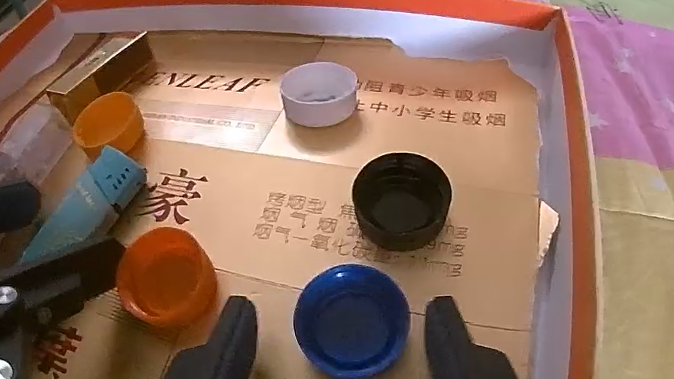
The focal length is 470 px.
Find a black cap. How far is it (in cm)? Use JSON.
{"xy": [403, 202], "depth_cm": 14.3}
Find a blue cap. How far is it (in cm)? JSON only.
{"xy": [351, 319], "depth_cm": 12.3}
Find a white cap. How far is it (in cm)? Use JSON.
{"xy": [319, 93], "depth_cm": 18.2}
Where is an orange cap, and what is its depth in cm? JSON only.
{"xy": [166, 275], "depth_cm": 13.8}
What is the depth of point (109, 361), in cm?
12.9
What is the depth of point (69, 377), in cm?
12.6
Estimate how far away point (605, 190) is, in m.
0.160
